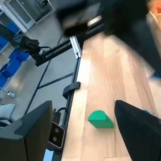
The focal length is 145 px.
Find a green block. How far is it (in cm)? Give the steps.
Position in the image: (99, 119)
Edge pixels: (92, 112), (108, 128)
Size in the image = sqrt((108 - 92)^2 + (128 - 112)^2) = 23 px
True size: about 4.0 cm
Depth = focal length * true size / size in the image = 145 * 4.0 / 23 = 25.2 cm
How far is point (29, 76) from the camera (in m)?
3.165
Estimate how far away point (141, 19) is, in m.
0.116
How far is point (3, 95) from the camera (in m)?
2.831
